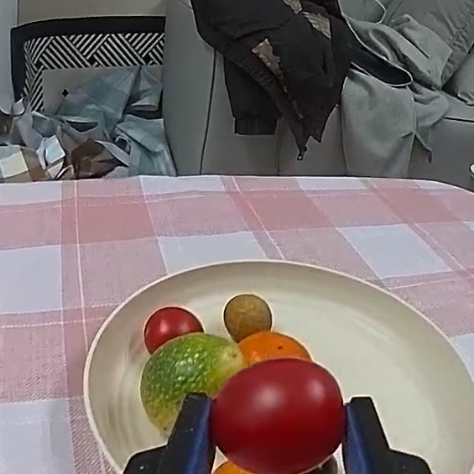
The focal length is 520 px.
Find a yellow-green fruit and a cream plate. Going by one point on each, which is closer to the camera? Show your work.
Yellow-green fruit: pixel (196, 361), depth ≈ 20.7 cm
Cream plate: pixel (373, 342), depth ≈ 30.6 cm
Comparison: 20.7 < 30.6
Answer: yellow-green fruit
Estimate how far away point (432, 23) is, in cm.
136.5
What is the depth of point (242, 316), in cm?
27.9
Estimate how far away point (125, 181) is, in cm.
45.2
